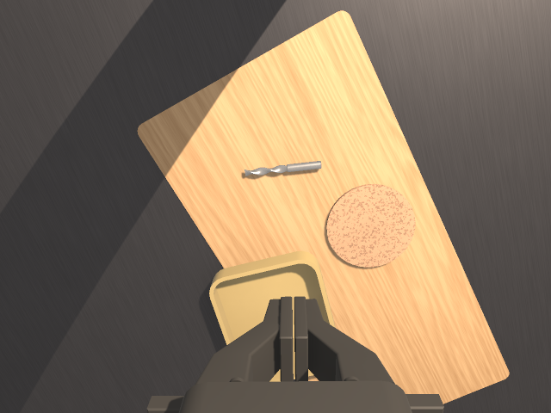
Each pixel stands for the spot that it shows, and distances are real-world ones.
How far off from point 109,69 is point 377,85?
0.248 m

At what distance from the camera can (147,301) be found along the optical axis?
18.92 inches

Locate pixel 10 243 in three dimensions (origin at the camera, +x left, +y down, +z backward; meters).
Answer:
(0.279, 0.038, -0.461)

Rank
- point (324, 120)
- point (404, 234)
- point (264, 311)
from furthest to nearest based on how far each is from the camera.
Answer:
point (264, 311) > point (404, 234) > point (324, 120)

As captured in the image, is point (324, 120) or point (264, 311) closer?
point (324, 120)

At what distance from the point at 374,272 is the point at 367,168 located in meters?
0.116

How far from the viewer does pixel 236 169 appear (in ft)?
1.407

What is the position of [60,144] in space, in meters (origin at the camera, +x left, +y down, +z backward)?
(0.209, -0.061, -0.425)

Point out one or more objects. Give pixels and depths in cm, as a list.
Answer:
- tray [263, 283]: 46.6 cm
- coaster [370, 225]: 44.1 cm

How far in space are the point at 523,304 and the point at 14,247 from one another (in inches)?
21.83

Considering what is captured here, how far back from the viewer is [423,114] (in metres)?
0.409

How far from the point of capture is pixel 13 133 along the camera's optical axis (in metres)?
0.423

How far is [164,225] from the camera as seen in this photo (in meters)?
0.451

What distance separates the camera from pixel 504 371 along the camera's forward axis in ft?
1.642

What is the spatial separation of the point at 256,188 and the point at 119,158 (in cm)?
13.8

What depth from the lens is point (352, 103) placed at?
40.6 centimetres

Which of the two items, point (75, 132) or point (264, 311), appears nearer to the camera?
point (75, 132)

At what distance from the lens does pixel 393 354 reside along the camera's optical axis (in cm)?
49.6
